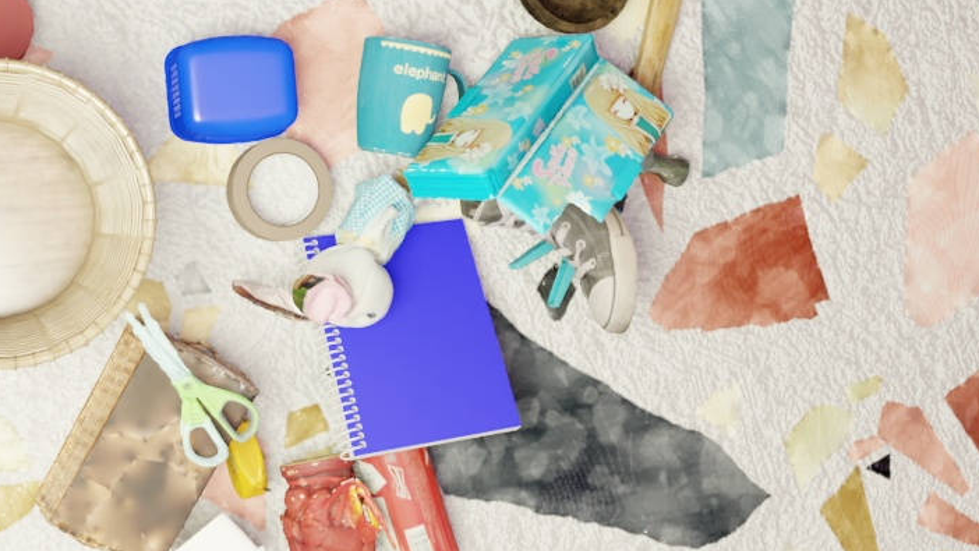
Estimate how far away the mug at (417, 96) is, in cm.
118.8
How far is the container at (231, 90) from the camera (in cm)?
114.5
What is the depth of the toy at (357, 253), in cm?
114.5
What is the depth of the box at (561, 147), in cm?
115.1
